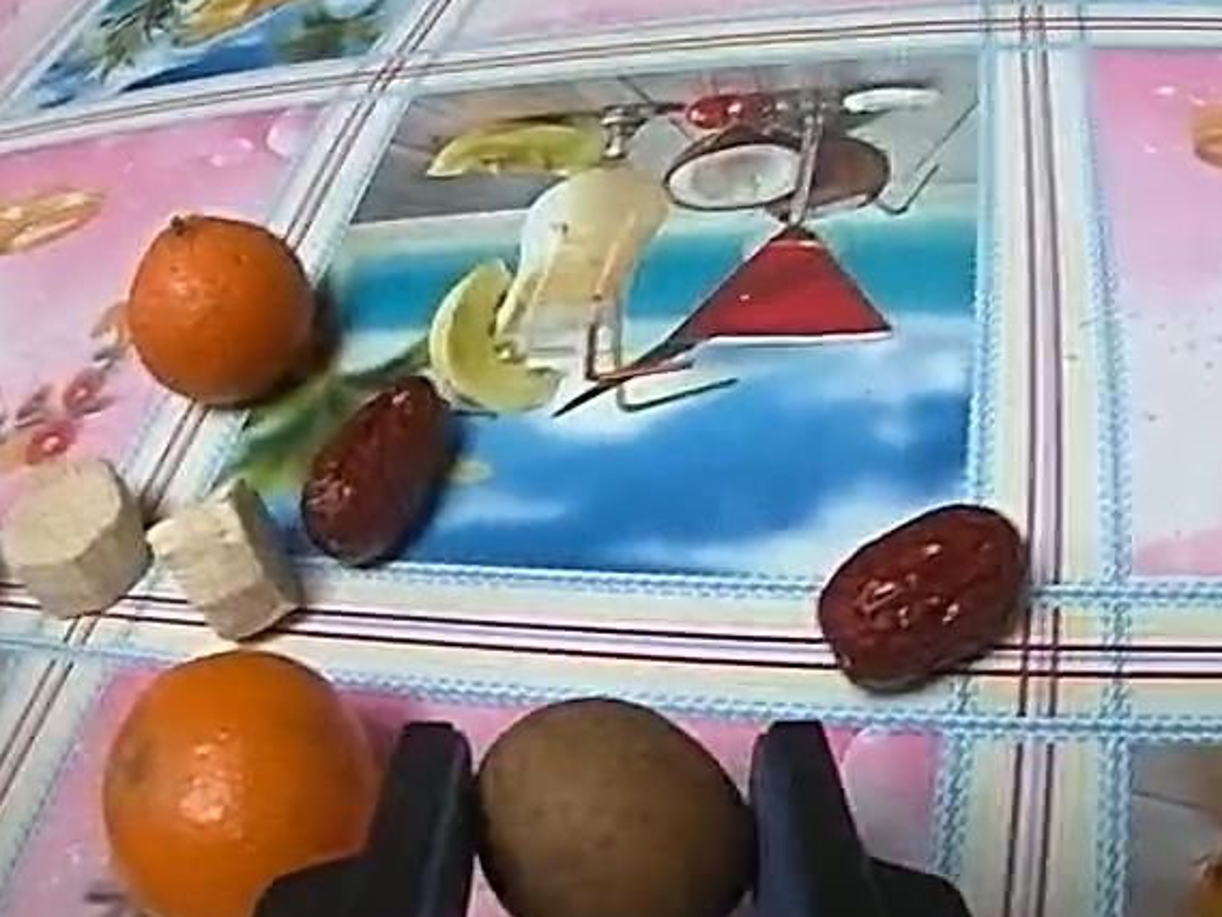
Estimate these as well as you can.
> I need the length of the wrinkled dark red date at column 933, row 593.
26 mm
